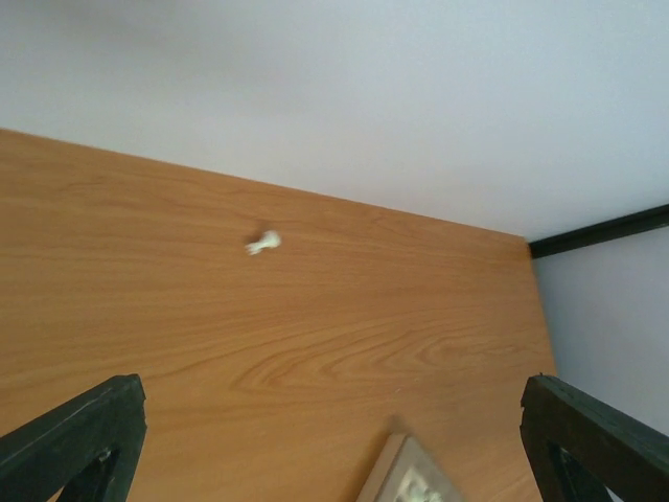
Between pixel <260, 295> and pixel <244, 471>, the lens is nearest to pixel <244, 471>.
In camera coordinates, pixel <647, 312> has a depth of 672 mm.
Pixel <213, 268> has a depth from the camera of 367 mm.
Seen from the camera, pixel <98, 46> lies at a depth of 229 mm.
